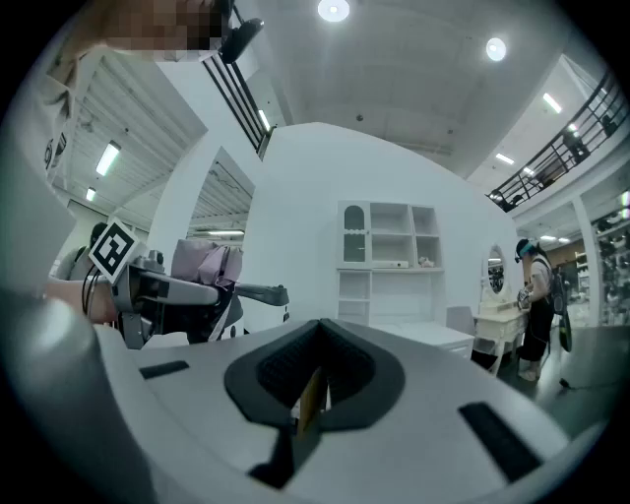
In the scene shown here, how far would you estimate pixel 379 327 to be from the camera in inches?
46.34

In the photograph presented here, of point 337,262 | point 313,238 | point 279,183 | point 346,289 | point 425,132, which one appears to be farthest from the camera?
point 425,132

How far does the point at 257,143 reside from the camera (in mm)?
2000

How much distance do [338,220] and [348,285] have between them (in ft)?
2.05

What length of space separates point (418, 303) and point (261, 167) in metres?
2.61

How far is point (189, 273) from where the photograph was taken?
0.498ft

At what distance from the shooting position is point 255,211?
178.2cm

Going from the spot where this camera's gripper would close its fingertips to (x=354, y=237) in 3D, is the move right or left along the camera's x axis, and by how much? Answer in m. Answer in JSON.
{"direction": "right", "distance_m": 0.318}

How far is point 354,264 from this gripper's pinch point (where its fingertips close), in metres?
1.13

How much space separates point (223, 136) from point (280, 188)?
887mm

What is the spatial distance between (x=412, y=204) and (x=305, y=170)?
4.414 ft

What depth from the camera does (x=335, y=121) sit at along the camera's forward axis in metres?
3.53

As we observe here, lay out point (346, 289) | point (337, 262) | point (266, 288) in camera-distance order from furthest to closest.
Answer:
1. point (346, 289)
2. point (337, 262)
3. point (266, 288)

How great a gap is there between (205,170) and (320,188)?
1.22 meters

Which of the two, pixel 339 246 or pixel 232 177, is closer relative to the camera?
pixel 339 246

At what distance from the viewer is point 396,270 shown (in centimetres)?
114.4

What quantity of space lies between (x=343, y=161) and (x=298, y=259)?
136.8cm

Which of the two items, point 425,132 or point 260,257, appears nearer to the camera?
point 260,257

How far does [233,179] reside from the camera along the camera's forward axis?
170.0 cm

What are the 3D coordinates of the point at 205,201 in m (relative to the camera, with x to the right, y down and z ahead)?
(-2.310, -0.992, 2.533)

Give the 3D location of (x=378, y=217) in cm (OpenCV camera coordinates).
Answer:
(64.2, -35.1, 150.8)

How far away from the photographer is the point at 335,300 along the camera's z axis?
1.16 m

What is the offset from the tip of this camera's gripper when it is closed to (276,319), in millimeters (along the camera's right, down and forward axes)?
(-281, 422, 834)

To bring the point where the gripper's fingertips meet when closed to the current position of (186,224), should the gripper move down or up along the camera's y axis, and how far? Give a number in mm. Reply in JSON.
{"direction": "up", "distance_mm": 247}

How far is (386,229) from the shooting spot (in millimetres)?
1470

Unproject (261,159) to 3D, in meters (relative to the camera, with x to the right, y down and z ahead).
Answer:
(-0.883, -1.392, 2.017)

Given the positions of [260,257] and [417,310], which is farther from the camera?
[260,257]
